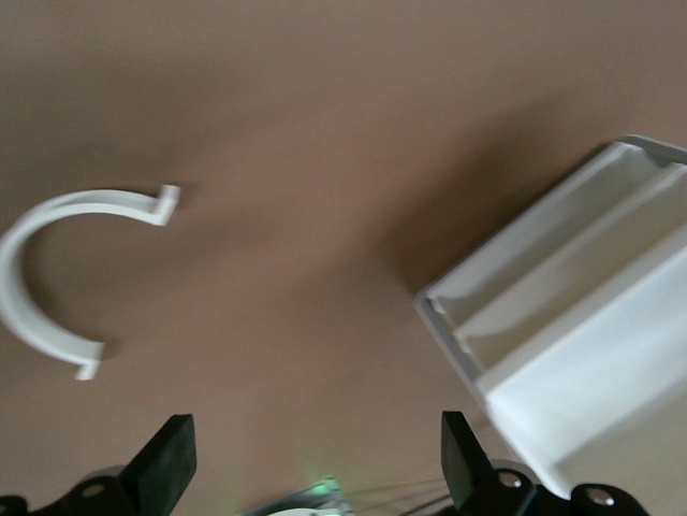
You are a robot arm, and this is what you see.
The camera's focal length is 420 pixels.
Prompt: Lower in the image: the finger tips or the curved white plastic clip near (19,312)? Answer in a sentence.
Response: The finger tips are lower in the image.

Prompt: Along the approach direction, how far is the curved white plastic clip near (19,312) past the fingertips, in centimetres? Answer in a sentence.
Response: For the fingertips to be even with the curved white plastic clip near (19,312), the arm must advance 16.8 cm.

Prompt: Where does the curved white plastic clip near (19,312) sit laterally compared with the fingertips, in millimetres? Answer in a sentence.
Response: Compared with the fingertips, the curved white plastic clip near (19,312) sits off to the side by 253 mm to the left.

